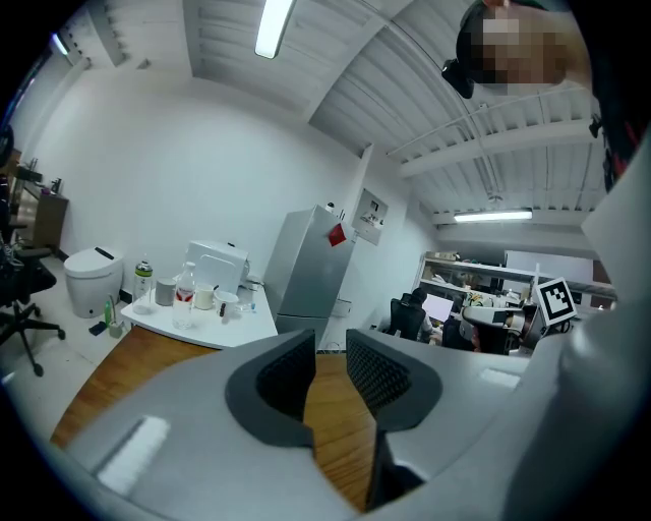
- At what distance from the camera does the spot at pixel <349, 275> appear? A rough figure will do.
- Around 1.8 m
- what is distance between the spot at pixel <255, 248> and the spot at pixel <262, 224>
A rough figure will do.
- Around 0.3 m
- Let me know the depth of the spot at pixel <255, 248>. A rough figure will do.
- Around 1.5 m
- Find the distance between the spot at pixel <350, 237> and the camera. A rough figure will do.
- Around 1.3 m
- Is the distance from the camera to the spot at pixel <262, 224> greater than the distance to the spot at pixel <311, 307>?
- Yes
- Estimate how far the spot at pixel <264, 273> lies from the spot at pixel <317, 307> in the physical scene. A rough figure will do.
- Around 0.7 m
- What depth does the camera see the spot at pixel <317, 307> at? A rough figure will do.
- Around 1.3 m
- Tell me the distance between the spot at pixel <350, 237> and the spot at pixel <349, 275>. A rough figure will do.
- Around 0.6 m
